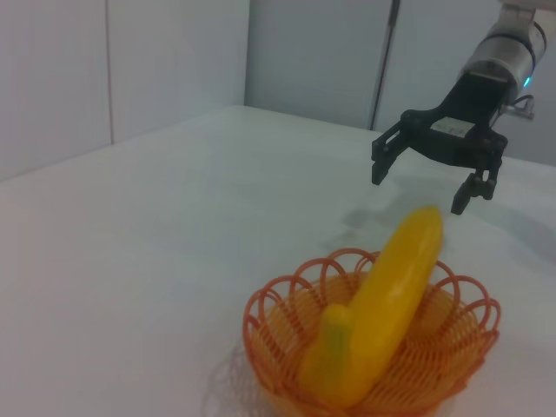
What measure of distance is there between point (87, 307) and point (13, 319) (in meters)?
0.050

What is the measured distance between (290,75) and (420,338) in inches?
29.54

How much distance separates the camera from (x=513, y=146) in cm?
94.6

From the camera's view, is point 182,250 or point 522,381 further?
point 182,250

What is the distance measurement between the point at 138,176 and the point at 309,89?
1.607ft

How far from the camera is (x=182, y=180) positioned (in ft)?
2.160

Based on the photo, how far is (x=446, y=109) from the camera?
0.512 metres

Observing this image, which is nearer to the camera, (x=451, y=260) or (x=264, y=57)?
(x=451, y=260)

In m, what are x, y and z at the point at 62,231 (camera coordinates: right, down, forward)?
(-0.200, 0.020, 0.509)

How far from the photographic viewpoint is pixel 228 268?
47.5cm

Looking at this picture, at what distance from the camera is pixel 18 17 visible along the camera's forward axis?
1.836 feet

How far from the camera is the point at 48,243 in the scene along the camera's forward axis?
48.6 centimetres

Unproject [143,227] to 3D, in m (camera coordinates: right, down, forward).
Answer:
(-0.129, 0.016, 0.533)

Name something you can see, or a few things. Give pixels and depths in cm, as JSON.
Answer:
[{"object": "basket", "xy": [287, 317], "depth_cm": 37.5}]

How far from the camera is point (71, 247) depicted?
0.483 m

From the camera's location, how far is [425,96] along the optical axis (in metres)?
0.954

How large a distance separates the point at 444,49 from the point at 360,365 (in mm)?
746

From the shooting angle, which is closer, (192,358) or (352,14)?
(192,358)
